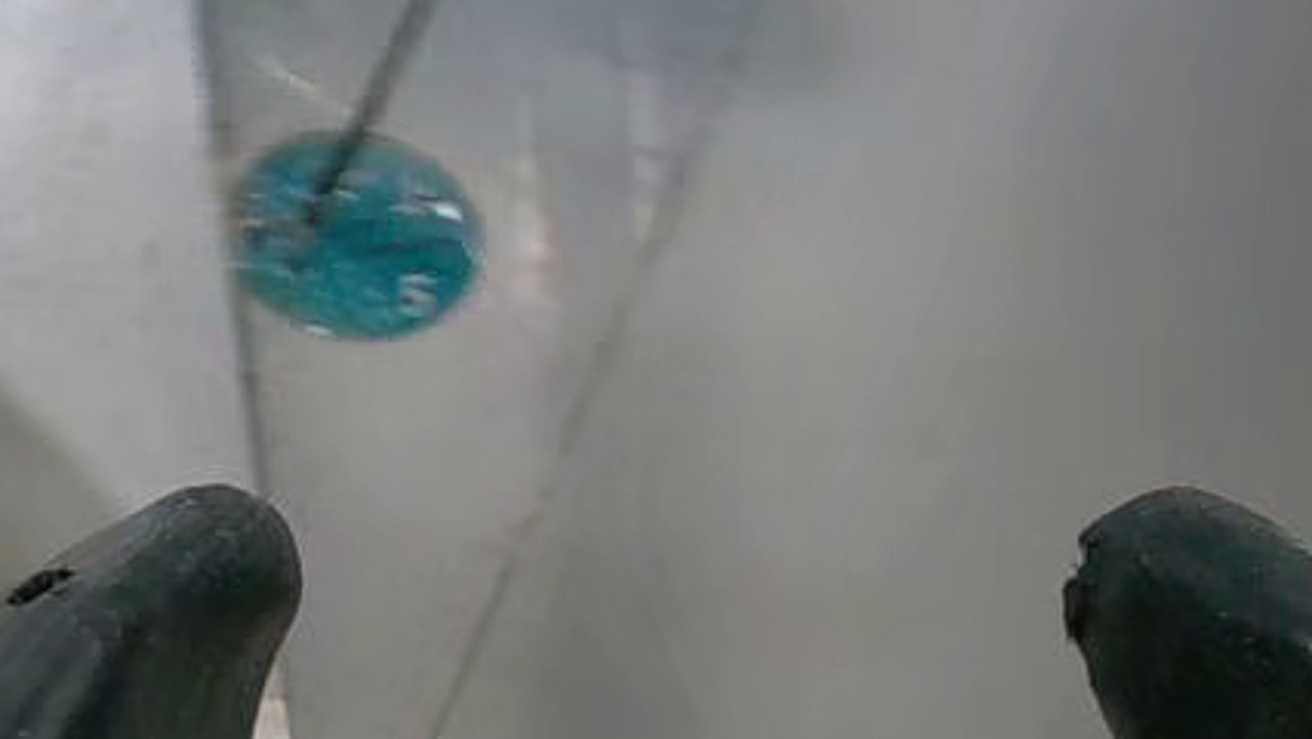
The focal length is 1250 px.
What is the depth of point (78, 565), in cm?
8.0
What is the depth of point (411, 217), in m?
0.363
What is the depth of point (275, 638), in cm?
10.4
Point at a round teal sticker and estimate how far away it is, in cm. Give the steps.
Pixel: (361, 232)
Opposite edges: (241, 237), (481, 237)
Span in the image = 481 - 241 = 240 px
Real span ≈ 7.2 cm
Distance = focal length · real span / span in the image = 1250 · 7.2 / 240 = 37.5 cm
